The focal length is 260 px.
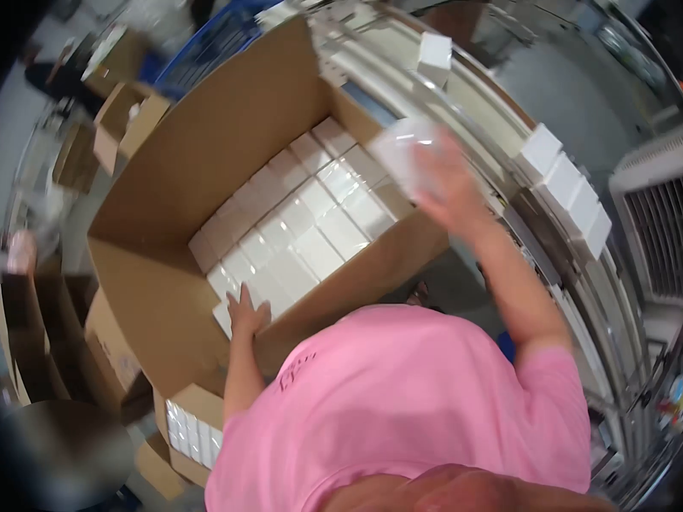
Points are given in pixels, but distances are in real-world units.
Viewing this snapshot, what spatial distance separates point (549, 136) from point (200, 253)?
0.956 m

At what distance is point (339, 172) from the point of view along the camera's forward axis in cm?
67.4

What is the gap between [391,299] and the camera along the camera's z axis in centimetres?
123.5

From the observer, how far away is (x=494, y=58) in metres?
1.301

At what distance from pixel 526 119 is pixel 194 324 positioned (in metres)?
0.973

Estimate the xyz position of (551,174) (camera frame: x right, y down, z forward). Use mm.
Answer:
(399, -159, 363)

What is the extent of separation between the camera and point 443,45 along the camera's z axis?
40.1 cm

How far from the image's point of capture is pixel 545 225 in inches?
17.73

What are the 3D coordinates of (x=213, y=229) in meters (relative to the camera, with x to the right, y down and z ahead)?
(-0.382, -0.078, 0.710)

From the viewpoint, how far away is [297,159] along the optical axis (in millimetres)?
686

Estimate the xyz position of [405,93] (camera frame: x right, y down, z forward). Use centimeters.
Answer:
(13.8, -37.1, 49.9)

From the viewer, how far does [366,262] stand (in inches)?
19.58

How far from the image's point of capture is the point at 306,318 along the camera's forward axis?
0.516 m

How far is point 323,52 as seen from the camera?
0.537 m

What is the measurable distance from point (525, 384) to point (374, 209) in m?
0.466

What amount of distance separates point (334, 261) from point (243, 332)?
0.258 metres
